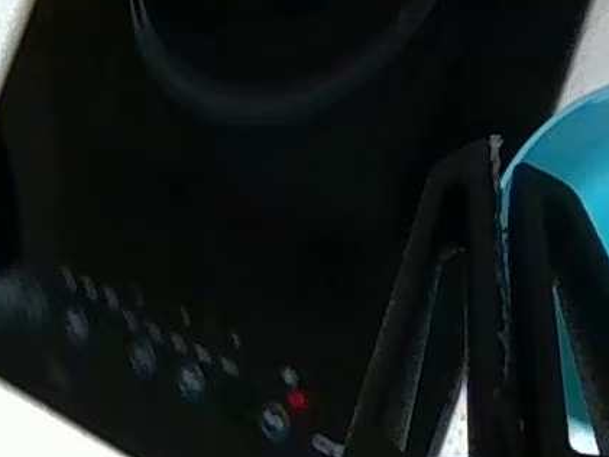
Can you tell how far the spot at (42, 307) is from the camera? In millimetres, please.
468 millimetres
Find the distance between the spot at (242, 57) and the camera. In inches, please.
17.0 inches
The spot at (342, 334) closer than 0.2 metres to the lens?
no
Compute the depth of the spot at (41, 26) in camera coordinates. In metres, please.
0.508 metres
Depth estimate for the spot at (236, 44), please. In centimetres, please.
43.4 centimetres
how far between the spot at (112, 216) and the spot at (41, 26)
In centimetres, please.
12.3 centimetres
